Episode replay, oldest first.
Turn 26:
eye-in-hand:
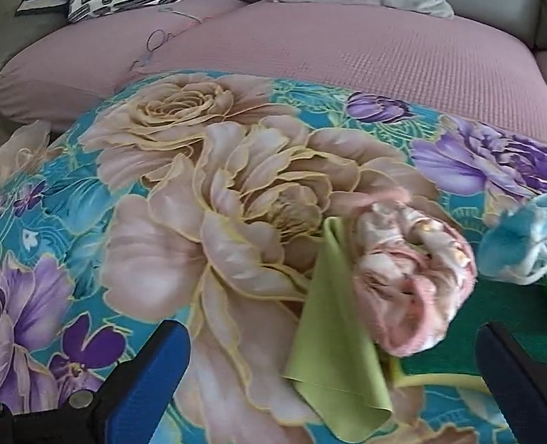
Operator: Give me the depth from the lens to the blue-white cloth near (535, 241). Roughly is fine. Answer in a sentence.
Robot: From the viewpoint of this photo, the blue-white cloth near (535, 241) is 6 inches away.
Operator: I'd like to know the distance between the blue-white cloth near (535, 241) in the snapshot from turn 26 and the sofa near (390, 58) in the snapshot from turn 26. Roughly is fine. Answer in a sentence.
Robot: The distance separating the blue-white cloth near (535, 241) in the snapshot from turn 26 and the sofa near (390, 58) in the snapshot from turn 26 is roughly 15 inches.
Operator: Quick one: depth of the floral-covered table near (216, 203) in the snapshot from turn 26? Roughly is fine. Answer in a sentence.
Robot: The distance from the camera to the floral-covered table near (216, 203) in the snapshot from turn 26 comes out to 11 inches.
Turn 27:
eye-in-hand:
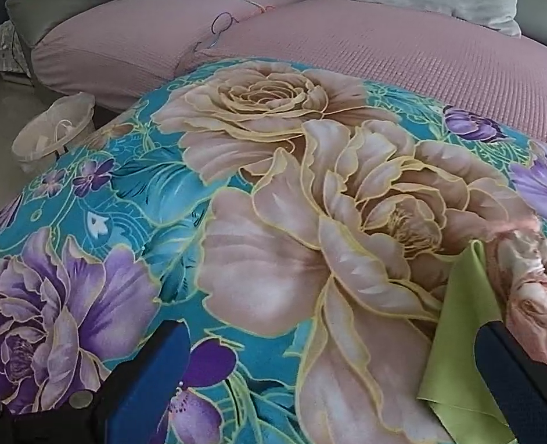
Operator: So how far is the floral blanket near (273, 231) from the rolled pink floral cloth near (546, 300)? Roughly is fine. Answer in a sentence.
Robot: The segment joining the floral blanket near (273, 231) and the rolled pink floral cloth near (546, 300) has a length of 7 inches.
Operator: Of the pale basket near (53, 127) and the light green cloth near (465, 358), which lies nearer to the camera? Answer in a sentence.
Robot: Of the pale basket near (53, 127) and the light green cloth near (465, 358), the camera is closer to the light green cloth.
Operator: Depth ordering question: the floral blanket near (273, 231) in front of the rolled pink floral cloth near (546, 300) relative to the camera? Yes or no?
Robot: no
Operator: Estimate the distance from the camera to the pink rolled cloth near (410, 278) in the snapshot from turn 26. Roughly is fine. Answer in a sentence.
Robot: The camera sees the pink rolled cloth near (410, 278) in the snapshot from turn 26 at a depth of 6 inches.
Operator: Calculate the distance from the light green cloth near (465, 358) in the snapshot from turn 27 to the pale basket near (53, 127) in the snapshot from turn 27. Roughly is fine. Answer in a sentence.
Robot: The direct distance between the light green cloth near (465, 358) in the snapshot from turn 27 and the pale basket near (53, 127) in the snapshot from turn 27 works out to 38 inches.
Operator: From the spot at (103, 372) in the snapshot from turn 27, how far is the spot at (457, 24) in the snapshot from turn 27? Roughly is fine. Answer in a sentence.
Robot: The direct distance between the spot at (103, 372) in the snapshot from turn 27 and the spot at (457, 24) in the snapshot from turn 27 works out to 30 inches.
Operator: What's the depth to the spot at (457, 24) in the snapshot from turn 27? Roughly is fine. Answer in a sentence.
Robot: The range from the camera to the spot at (457, 24) in the snapshot from turn 27 is 22 inches.
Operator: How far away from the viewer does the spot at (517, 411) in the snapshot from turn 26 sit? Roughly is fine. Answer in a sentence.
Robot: The spot at (517, 411) in the snapshot from turn 26 lies at roughly 3 inches from the camera.
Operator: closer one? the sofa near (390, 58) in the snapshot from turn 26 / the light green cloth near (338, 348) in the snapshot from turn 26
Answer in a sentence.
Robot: Looking at the sofa near (390, 58) in the snapshot from turn 26 and the light green cloth near (338, 348) in the snapshot from turn 26, what sits nearer the lens is the light green cloth.
